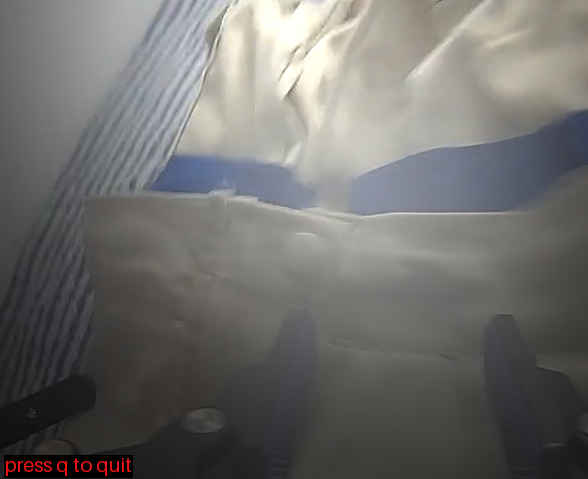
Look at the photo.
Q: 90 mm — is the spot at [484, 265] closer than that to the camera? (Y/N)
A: N
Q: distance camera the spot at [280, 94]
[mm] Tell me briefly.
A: About 241 mm.
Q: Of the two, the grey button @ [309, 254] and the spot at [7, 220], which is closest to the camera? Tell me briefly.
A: The grey button @ [309, 254] is nearer.
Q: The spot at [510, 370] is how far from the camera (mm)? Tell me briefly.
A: The spot at [510, 370] sits about 90 mm away.
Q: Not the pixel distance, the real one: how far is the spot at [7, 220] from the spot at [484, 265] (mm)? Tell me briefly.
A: Roughly 534 mm in a straight line.
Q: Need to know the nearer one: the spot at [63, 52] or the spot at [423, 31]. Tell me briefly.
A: Going with the spot at [423, 31].
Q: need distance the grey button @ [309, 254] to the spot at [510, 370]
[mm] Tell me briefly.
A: It comes to 104 mm.
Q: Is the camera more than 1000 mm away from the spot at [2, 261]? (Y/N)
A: N
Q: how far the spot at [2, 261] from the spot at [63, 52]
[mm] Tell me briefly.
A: Around 245 mm.
